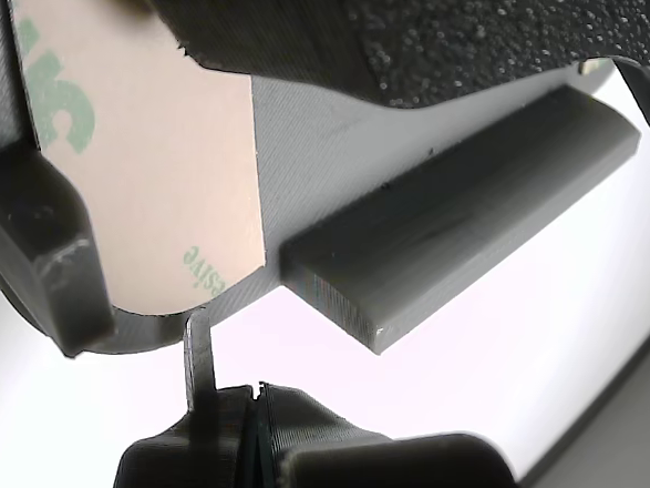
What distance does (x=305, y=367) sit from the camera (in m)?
0.250

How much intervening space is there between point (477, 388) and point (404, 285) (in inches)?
11.26

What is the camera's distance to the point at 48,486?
0.185 meters

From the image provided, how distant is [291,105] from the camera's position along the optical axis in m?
0.106

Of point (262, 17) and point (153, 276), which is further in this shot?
point (153, 276)

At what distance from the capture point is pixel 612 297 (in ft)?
1.684

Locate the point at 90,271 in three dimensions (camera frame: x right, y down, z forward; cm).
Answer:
(-2.1, 0.2, 6.6)

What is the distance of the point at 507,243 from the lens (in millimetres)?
131

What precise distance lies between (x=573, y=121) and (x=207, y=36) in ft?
0.360

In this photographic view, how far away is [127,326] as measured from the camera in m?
0.101

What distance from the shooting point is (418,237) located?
0.406ft

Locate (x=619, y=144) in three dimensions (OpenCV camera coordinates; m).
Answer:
(0.064, -0.022, 0.154)

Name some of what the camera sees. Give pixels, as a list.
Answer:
- film [166,191]

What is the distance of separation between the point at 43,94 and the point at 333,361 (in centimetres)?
19.8

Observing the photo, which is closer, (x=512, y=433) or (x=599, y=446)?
(x=512, y=433)

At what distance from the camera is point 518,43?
0.205 ft

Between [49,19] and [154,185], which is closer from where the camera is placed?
[49,19]
